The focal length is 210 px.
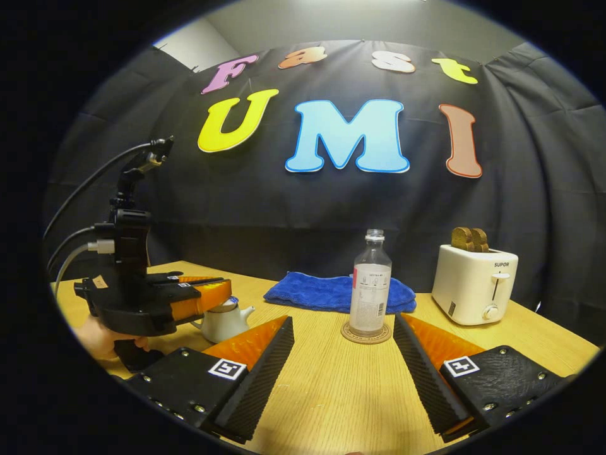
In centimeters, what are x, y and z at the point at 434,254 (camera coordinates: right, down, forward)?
(37.2, 8.7, 47.9)

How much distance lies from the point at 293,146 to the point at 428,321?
0.636 m

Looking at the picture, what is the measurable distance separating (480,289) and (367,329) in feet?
0.734

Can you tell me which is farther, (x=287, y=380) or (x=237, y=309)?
(x=237, y=309)

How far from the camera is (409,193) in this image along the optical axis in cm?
49.5

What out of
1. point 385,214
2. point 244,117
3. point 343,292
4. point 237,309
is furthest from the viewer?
point 244,117

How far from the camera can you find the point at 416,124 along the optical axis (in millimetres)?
485

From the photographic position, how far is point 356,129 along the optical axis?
531mm

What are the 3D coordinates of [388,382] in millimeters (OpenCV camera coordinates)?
(93, 221, 162)

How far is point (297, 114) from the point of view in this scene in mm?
579

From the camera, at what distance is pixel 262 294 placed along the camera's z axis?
0.486 metres

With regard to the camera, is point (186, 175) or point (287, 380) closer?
point (287, 380)

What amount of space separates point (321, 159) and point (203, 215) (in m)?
0.452

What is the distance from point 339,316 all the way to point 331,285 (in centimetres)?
12.9

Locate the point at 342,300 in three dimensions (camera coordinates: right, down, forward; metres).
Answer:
(0.082, 0.184, 0.412)

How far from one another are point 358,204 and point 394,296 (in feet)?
0.945

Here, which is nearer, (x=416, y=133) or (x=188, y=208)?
(x=416, y=133)

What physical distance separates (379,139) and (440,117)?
26.8cm

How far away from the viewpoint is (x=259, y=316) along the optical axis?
0.367 meters

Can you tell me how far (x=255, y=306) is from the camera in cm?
41.3

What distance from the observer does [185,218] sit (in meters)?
0.655

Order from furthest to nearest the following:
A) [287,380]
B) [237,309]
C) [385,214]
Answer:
[385,214] → [237,309] → [287,380]

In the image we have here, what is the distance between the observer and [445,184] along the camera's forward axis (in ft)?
1.538
